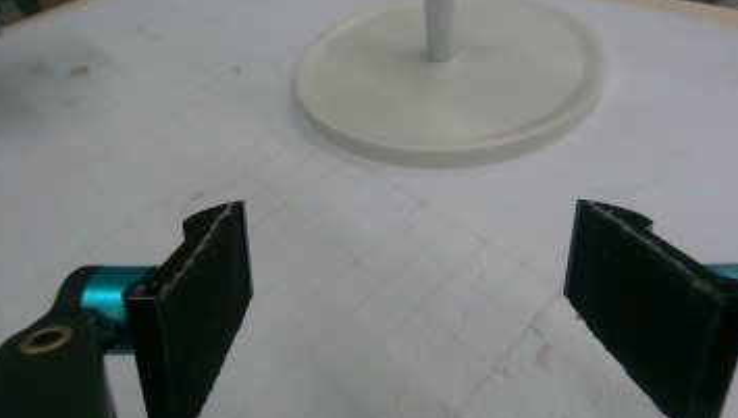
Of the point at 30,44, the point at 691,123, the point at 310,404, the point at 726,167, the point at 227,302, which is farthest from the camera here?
the point at 30,44

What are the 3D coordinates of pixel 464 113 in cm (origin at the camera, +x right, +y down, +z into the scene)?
(5.6, -5.6, 26.7)

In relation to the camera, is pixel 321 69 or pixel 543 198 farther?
pixel 321 69

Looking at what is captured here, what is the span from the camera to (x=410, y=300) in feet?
0.65

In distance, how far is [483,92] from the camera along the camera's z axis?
0.28 metres

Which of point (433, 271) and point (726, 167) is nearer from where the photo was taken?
point (433, 271)

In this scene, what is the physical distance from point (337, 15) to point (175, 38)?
0.509 ft

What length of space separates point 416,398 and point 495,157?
0.449ft

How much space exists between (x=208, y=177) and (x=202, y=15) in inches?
10.34

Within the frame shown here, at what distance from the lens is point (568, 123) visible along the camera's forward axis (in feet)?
0.83

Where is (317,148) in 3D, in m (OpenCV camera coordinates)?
(-0.032, -0.037, 0.279)

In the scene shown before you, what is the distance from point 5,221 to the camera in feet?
0.88

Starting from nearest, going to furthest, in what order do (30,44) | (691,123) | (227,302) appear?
(227,302) → (691,123) → (30,44)

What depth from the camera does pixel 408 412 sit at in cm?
16.5

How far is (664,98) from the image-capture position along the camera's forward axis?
0.27 meters

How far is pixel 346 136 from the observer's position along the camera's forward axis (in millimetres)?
268

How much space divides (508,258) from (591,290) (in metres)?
0.11

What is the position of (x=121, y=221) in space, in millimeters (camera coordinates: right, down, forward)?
(-142, 7, 256)

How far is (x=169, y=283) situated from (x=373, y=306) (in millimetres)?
138

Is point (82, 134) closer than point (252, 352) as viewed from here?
No

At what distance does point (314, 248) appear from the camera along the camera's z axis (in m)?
0.22

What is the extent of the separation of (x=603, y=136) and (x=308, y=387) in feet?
0.67

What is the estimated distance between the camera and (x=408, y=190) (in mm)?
244
